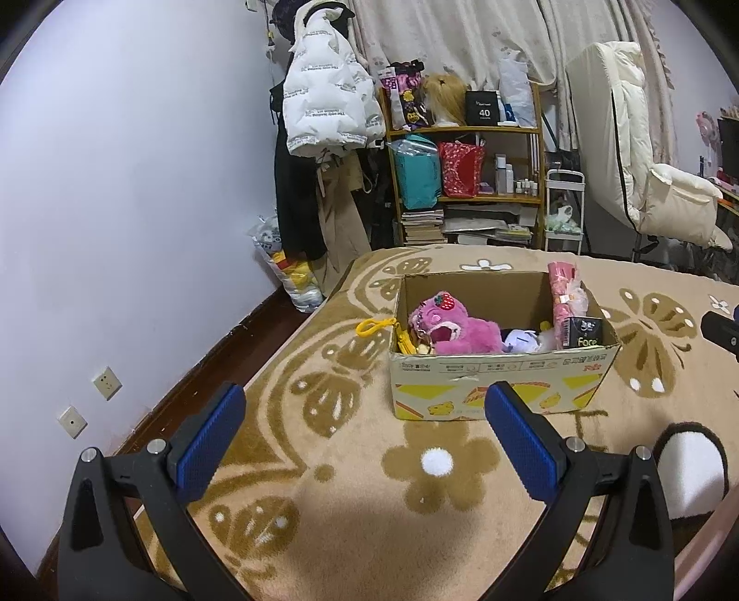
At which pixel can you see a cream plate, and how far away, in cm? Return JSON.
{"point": null, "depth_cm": null}
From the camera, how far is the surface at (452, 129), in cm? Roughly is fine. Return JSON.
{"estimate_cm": 102}
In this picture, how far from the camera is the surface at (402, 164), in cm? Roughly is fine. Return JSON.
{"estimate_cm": 111}
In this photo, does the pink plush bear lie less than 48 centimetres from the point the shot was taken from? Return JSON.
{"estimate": true}
